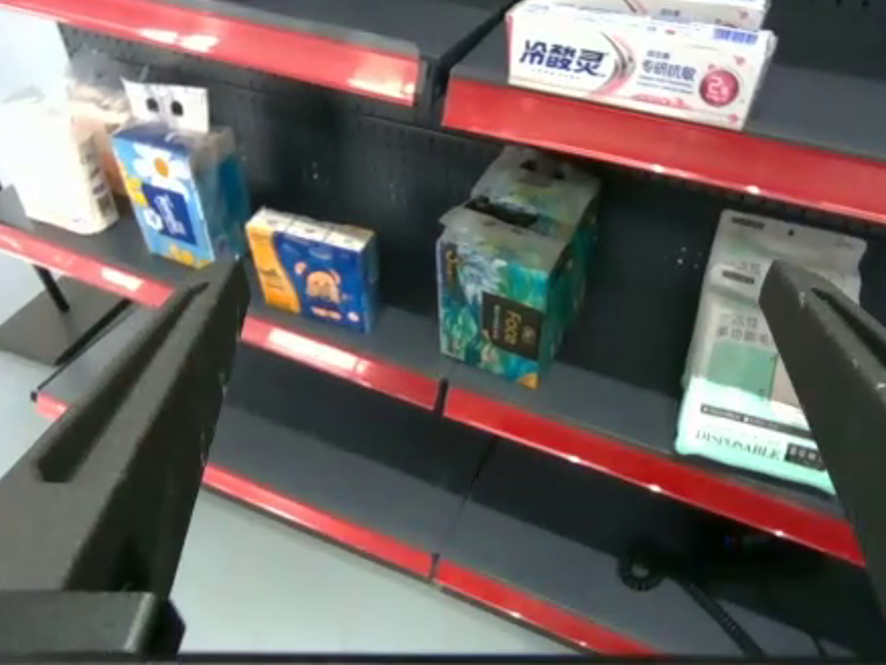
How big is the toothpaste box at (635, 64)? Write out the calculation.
True span: about 18.4 cm
Opposite edges: (509, 48), (758, 81)
Apparent span = sqrt((758 - 509)^2 + (81 - 48)^2) = 251 px
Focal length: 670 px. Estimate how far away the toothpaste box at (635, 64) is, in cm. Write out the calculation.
Distance from the camera = focal length * true span / apparent span = 670 * 18.4 / 251 = 49.1 cm
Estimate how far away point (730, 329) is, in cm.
75.1
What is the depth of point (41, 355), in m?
1.434
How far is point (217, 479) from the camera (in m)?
1.118
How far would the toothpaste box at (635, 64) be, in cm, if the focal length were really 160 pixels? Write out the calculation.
Distance from the camera = focal length * true span / apparent span = 160 * 18.4 / 251 = 11.7 cm
